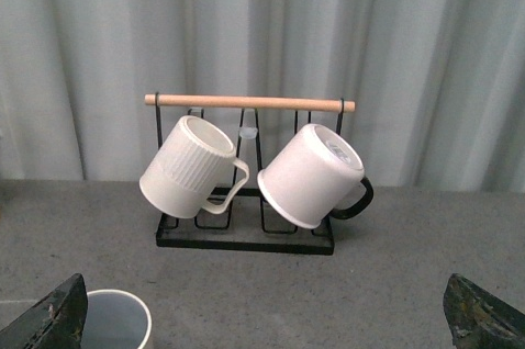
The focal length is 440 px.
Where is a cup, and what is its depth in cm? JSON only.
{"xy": [196, 155], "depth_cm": 48.6}
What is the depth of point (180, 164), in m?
0.493
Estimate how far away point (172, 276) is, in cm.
51.7
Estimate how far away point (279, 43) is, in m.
0.633
